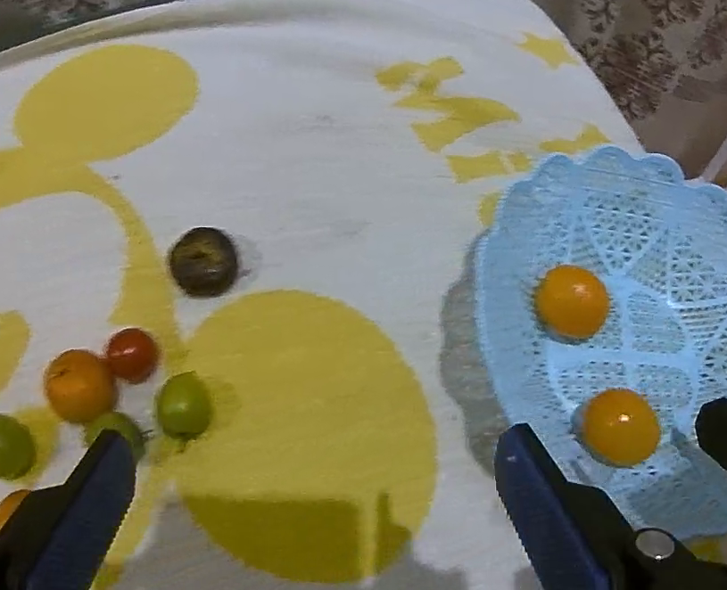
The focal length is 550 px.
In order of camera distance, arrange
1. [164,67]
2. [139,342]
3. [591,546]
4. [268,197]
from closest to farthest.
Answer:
[591,546] < [139,342] < [268,197] < [164,67]

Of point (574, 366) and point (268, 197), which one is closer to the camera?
point (574, 366)

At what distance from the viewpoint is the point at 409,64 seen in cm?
36.7

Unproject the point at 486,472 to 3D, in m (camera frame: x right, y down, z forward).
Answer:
(0.061, 0.087, 0.255)

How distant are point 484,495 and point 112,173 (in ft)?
0.972

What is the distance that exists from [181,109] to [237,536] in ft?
0.931

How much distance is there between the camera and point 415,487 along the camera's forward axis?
0.829 ft

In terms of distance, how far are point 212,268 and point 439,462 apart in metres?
0.153

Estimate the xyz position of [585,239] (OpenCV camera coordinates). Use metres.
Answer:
(0.132, -0.032, 0.305)

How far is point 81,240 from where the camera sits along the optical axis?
30.5cm

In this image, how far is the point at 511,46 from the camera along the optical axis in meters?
0.393

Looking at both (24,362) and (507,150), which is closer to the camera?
(24,362)

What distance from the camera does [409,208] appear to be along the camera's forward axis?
32.3 cm

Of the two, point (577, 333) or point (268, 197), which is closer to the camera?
point (577, 333)

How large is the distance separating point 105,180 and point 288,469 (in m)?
0.219

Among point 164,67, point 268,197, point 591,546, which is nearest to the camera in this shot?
point 591,546

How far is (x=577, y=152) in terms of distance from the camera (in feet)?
1.137

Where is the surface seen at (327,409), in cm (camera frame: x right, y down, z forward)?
(-1.7, 5.7, 27.0)

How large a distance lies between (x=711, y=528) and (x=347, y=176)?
11.02 inches

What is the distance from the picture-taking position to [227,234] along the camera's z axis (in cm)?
29.6

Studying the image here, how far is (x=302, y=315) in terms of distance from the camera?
0.958 feet

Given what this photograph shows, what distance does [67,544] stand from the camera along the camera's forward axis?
7.7cm

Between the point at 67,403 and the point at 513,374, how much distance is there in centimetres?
21.5
